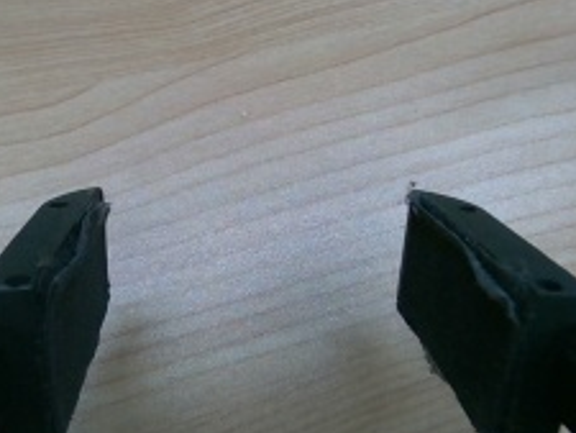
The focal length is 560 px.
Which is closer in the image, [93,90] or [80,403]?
[80,403]

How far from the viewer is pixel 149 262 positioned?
0.121 metres

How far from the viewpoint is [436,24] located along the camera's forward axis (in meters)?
0.165

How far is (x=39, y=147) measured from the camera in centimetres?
13.0

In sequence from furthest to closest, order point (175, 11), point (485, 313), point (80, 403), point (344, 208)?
point (175, 11)
point (344, 208)
point (80, 403)
point (485, 313)

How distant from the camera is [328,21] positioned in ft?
0.530

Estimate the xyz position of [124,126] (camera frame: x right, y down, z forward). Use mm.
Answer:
(-42, -23, 136)

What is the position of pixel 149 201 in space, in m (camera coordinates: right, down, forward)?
(-0.033, -0.004, 0.127)

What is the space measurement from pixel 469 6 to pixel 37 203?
0.441 feet

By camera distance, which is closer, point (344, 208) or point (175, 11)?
point (344, 208)

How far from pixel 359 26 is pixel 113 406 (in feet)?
0.393

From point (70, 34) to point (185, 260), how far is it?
0.251ft

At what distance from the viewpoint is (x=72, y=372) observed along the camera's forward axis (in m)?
0.076

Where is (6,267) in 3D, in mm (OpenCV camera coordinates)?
(-37, 7, 69)

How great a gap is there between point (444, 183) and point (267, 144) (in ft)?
0.142

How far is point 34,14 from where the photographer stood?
150 mm

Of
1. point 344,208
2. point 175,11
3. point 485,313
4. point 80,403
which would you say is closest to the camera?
point 485,313

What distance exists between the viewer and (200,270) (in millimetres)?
121

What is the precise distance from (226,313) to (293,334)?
14 millimetres

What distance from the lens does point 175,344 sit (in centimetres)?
11.3

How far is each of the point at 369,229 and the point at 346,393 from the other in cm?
3.7

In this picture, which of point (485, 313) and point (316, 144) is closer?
point (485, 313)

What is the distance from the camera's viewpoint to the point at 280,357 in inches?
4.54
